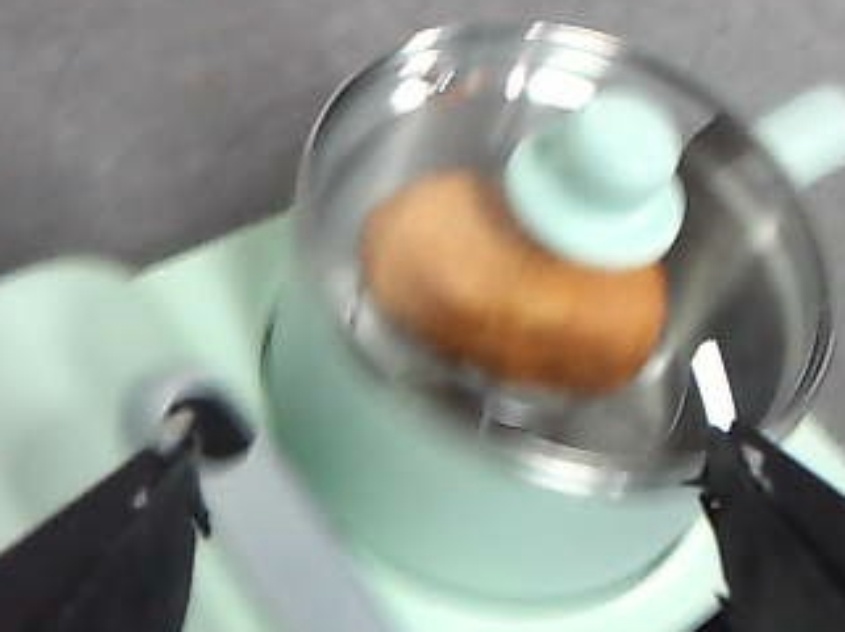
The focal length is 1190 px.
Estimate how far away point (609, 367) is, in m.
0.342
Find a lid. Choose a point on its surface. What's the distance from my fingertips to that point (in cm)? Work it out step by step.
Where the fingertips would meet: pixel (466, 465), depth ≈ 12.3 cm
Lid: pixel (622, 164), depth ≈ 30.3 cm
Forward = object depth - fingertip depth = 30.3 - 12.3 = 18.0 cm
Right of the fingertips ≈ 4.1 cm
Down from the fingertips ≈ -3.3 cm
Total distance = sqrt(forward^2 + right^2 + down^2) = sqrt(18.0^2 + 4.1^2 + (-3.3)^2) = 18.8 cm
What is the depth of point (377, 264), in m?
0.328
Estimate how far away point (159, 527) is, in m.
0.107
